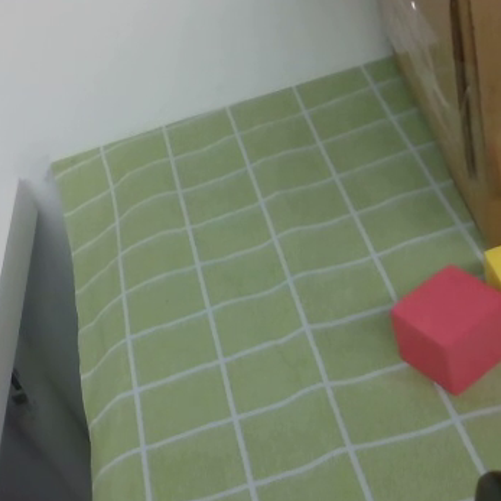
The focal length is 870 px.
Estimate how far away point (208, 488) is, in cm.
43.4
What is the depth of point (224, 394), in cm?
47.6
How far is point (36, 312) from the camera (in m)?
0.80
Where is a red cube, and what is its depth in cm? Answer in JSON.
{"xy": [452, 325], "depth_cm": 41.1}
